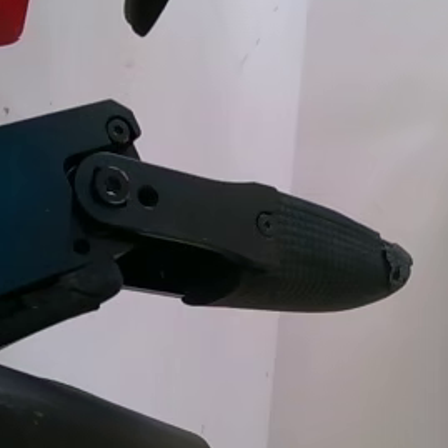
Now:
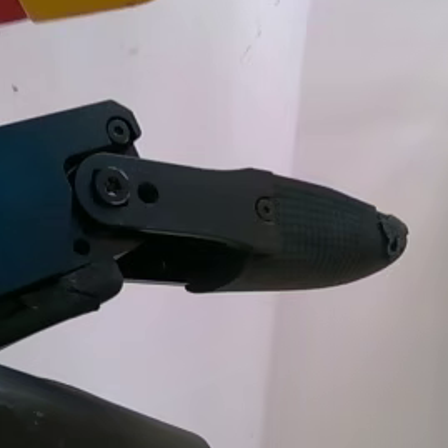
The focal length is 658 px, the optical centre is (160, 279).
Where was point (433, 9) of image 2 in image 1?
[431, 11]
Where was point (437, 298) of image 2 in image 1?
[441, 306]
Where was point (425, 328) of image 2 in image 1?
[430, 337]
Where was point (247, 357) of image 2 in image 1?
[249, 370]
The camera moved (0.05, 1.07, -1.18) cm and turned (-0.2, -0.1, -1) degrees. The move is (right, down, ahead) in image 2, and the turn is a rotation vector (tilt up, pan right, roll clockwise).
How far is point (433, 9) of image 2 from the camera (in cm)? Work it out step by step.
In image 1: (431, 11)
Lens distortion: small
Without the rotation = (431, 11) rotated by (0.2, 0.1, 1) degrees = (437, 13)
Shift in x = 437 − 433 = 4 px, too small to triangulate
Depth ≈ 81.5 cm
